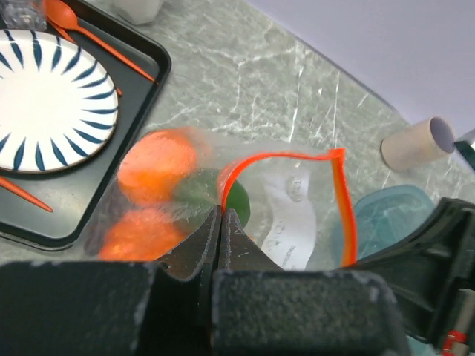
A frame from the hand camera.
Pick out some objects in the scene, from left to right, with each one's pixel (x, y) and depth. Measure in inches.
- orange spoon: [17, 190]; 13.6 in
- orange spoon: [58, 12]; 16.3 in
- white striped plate: [59, 104]; 15.3 in
- black tray: [73, 193]; 14.7 in
- beige cup: [433, 139]; 21.7 in

